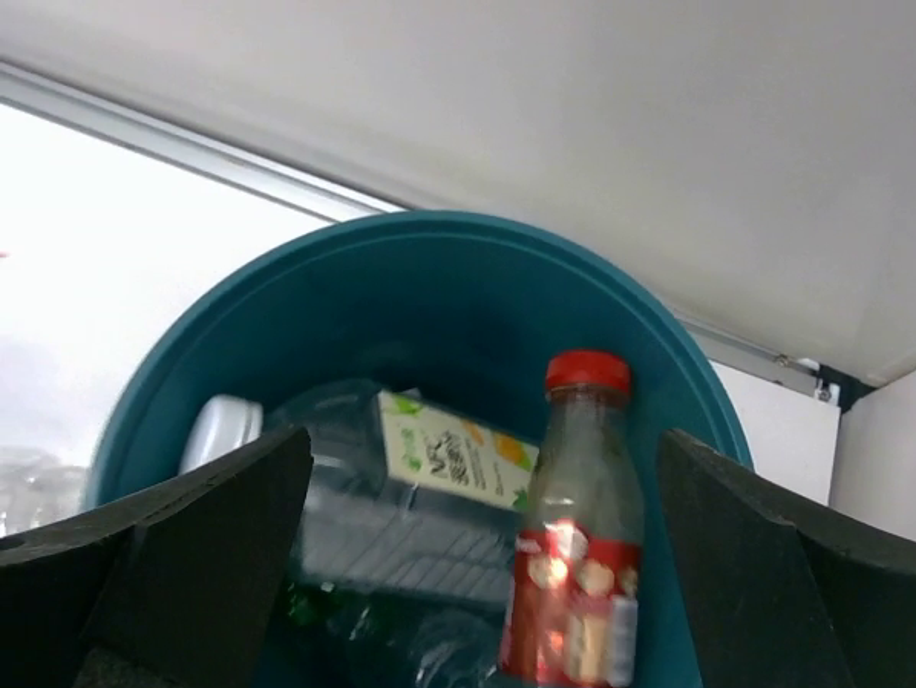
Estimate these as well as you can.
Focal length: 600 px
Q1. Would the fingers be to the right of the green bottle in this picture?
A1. Yes

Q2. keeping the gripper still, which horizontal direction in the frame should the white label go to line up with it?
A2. Right

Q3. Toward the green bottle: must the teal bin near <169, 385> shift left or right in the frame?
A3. Right

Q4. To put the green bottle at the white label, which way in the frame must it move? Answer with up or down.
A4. Up

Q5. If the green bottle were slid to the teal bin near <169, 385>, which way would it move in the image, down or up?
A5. Up

